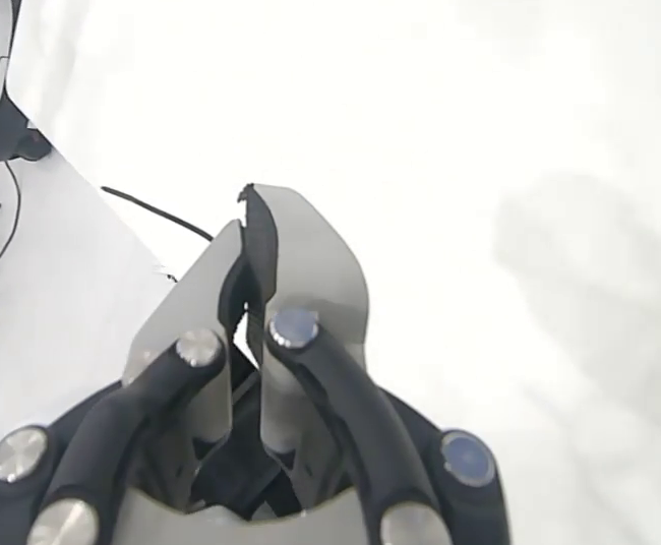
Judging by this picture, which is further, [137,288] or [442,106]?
[137,288]

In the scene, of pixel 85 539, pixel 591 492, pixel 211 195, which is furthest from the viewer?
pixel 211 195

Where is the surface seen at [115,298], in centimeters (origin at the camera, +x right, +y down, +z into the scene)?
(-79.7, 9.0, 161.8)

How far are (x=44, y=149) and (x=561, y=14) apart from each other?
198.1 cm

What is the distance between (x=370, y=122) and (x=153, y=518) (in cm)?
26.6

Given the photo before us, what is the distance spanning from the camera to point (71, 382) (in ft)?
6.027

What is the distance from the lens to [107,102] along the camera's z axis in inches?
16.67

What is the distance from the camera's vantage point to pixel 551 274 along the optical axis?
0.834 ft

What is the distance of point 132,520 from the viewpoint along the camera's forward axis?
0.202 feet

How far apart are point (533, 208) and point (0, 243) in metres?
2.537

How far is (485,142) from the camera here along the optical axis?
260 mm

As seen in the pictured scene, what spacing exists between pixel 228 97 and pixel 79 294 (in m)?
1.692

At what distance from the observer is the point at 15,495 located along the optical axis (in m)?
0.061

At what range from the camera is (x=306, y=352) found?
0.267 ft

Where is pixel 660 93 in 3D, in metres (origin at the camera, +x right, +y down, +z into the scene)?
(0.143, -0.082, 0.222)

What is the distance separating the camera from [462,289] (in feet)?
0.907

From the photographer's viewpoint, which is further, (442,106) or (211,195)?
(211,195)

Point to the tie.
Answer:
[153,207]
